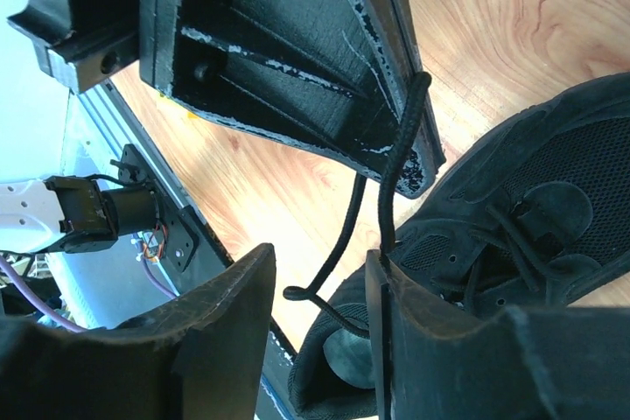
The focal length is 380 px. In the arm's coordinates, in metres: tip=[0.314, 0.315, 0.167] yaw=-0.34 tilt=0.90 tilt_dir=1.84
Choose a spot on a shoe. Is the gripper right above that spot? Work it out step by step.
Shoe: at (570, 196)
Where the gripper would land: (414, 215)
Offset right in the picture ≈ 0.078 m
Offset up in the picture ≈ 0.020 m
Picture right, in the arm's axes = (cos(yaw), sin(yaw)) = (cos(-0.34), sin(-0.34)) = (0.943, -0.333)
Picture up, in the arm's axes = (-sin(yaw), cos(yaw)) = (0.333, 0.943)
Move = offset right · picture right + offset up · picture up = 0.078 · (0.943, -0.333) + 0.020 · (0.333, 0.943) = (0.080, -0.007) m
Goal = tip + move = (0.314, 0.315) + (0.080, -0.007) = (0.394, 0.308) m
Distance to move = √(0.080² + (-0.007)²) = 0.080 m
Lined up (within 0.02 m)? 0.080 ≥ 0.02, so no
